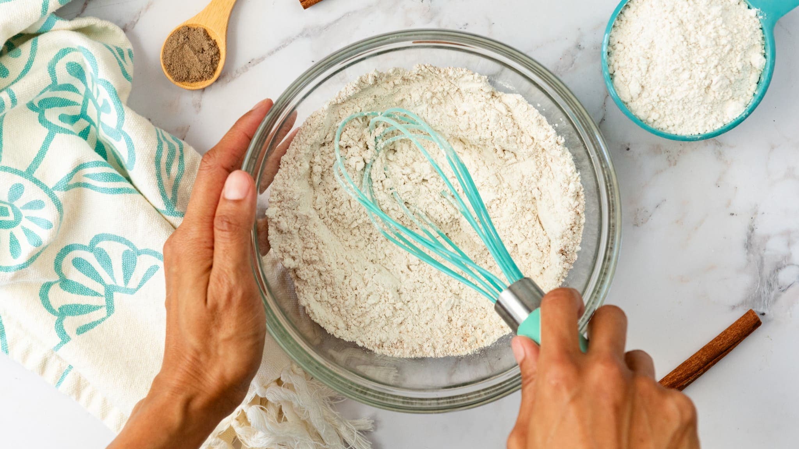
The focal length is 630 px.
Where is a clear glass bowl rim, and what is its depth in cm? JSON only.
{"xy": [466, 390], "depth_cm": 38.2}
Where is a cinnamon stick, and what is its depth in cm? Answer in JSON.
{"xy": [712, 352], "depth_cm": 41.2}
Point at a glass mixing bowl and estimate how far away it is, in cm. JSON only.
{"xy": [432, 372], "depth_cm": 39.4}
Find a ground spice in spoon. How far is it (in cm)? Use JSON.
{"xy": [191, 54], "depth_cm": 41.6}
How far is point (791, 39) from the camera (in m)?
0.412
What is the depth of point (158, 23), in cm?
42.5
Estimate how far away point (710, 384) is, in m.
0.424
